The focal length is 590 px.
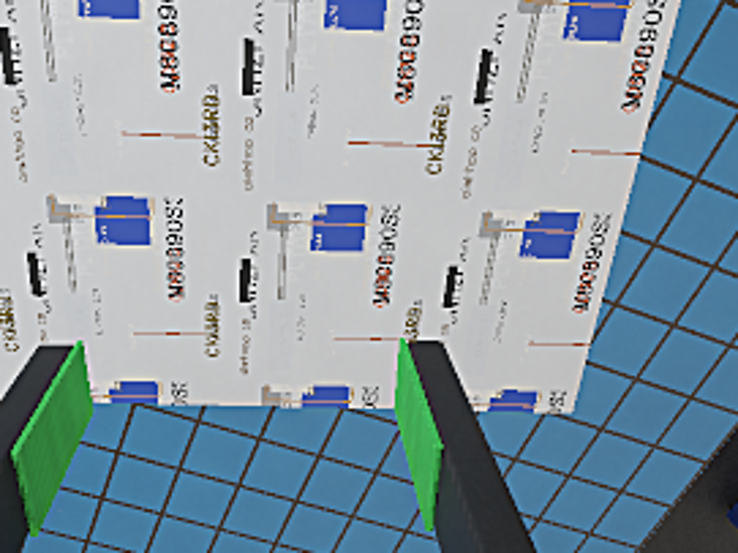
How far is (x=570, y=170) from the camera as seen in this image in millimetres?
252

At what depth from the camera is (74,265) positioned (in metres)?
0.238

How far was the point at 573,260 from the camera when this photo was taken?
271 millimetres

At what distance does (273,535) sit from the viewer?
320mm

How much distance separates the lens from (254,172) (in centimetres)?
23.2

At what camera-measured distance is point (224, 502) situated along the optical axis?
1.004ft

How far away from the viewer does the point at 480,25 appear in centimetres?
22.1
